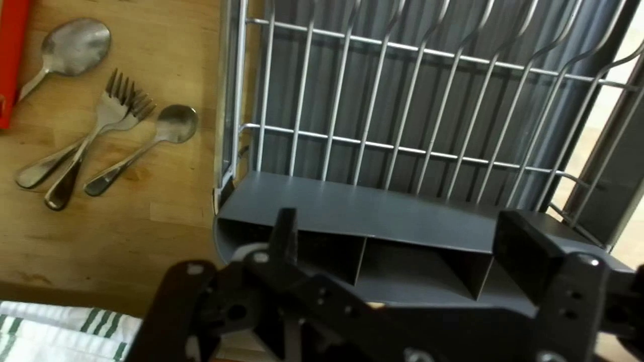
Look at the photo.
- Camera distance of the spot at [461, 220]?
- 31.1cm
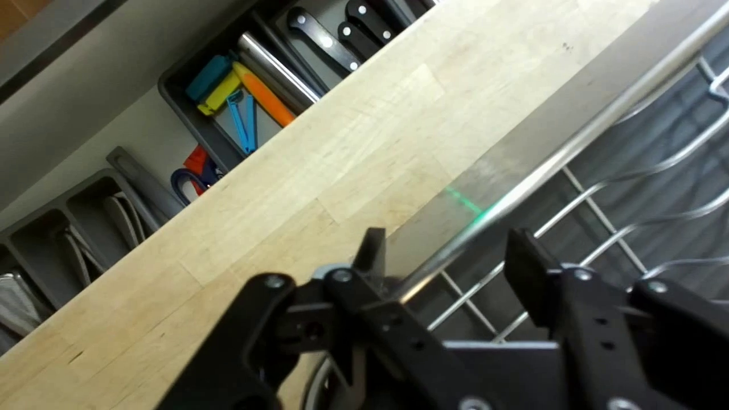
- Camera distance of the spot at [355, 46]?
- 41.4cm
